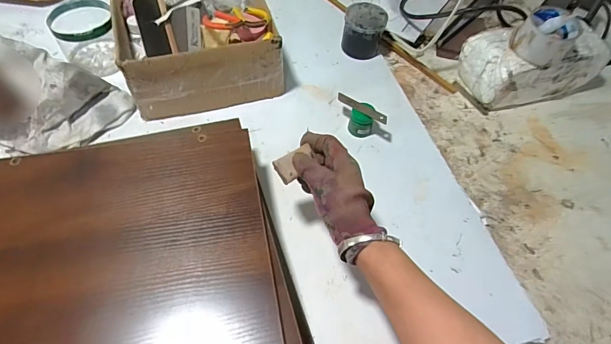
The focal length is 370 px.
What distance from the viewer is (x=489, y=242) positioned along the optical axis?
537mm

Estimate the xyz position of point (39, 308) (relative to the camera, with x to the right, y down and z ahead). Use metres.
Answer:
(-0.257, 0.132, 0.358)

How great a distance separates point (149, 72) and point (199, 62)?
72 mm

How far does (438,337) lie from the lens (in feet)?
0.998

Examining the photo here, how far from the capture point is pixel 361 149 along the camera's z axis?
0.623 m

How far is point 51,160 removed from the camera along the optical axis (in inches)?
18.03

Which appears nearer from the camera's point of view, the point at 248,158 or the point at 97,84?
the point at 248,158

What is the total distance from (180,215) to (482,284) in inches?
15.67

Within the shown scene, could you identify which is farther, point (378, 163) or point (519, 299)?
point (378, 163)

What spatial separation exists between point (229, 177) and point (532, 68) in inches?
22.46

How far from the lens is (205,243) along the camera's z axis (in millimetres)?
402

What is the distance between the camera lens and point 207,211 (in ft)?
1.396

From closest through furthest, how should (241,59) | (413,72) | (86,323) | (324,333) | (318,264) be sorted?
(86,323), (324,333), (318,264), (241,59), (413,72)

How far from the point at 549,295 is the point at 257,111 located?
0.523 metres

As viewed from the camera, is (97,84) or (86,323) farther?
(97,84)

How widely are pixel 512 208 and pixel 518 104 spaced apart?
0.266 m

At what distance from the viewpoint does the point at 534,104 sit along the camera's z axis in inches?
29.50

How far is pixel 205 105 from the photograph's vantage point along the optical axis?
0.637 m

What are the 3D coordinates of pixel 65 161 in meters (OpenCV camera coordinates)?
(-0.297, -0.013, 0.457)

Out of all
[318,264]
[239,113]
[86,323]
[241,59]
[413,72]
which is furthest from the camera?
[413,72]

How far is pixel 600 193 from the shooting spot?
0.622 metres

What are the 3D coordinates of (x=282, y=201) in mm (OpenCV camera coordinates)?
(-35, 45, 551)

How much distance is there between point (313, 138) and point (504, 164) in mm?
397
